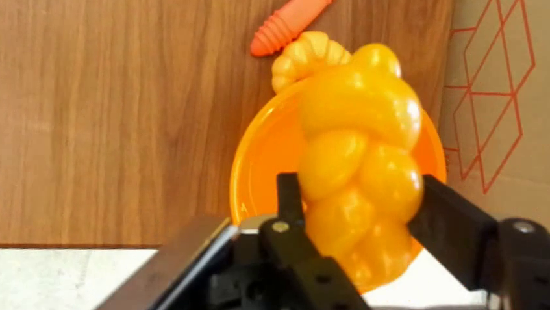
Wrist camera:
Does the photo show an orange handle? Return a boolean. true
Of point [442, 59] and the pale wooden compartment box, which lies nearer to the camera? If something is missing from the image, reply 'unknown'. unknown
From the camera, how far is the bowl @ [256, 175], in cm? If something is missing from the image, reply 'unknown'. 33.7 cm
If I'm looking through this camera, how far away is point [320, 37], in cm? 33.9 cm
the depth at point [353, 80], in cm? 15.7 cm
